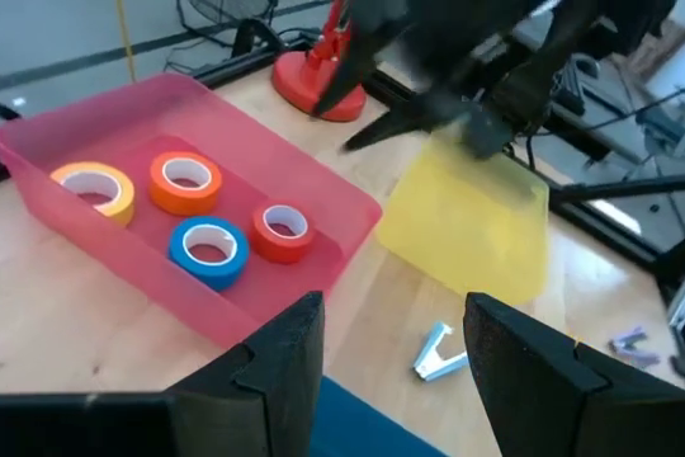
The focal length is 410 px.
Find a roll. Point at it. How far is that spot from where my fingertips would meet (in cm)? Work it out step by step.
Where the fingertips would meet: at (391, 304), depth ≈ 11.0 cm
Roll: at (84, 177), depth ≈ 33.2 cm
Forward = object depth − fingertip depth = 33.2 − 11.0 = 22.2 cm
Right of the fingertips ≈ -22.9 cm
Down from the fingertips ≈ -6.4 cm
Distance = √(forward² + right² + down²) = √(22.2² + (-22.9)² + (-6.4)²) = 32.5 cm
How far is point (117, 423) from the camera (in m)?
0.036
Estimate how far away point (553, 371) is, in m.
0.066
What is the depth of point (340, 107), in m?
0.597
